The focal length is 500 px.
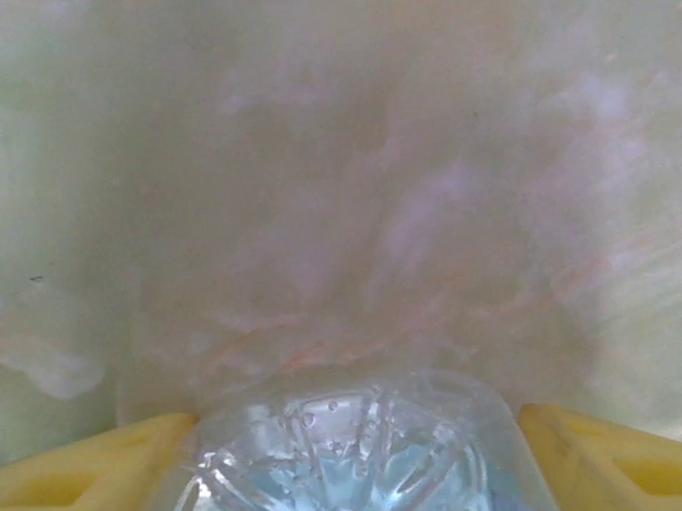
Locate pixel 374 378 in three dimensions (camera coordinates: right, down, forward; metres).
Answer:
(0.006, 0.023, 0.093)

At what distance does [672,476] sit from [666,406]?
3.2 cm

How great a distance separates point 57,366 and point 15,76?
5.1cm

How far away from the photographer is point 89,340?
0.090 meters

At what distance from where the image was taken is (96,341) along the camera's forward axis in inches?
3.55

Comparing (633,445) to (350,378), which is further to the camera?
(350,378)

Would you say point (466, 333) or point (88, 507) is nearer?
point (88, 507)

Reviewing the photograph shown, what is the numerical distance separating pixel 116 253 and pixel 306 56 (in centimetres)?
4.7

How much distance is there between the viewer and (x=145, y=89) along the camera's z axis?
0.079m

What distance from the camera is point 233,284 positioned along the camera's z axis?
8.8 cm

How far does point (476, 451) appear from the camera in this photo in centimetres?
9.0

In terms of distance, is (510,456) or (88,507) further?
(510,456)

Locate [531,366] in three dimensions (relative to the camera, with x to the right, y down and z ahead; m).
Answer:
(0.036, 0.021, 0.093)

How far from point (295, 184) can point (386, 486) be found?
5.5cm

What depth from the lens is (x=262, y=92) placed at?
80mm

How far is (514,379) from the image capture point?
0.094m

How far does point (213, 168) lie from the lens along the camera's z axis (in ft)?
0.272

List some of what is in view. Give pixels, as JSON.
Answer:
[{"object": "clear bottle", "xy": [345, 460]}]
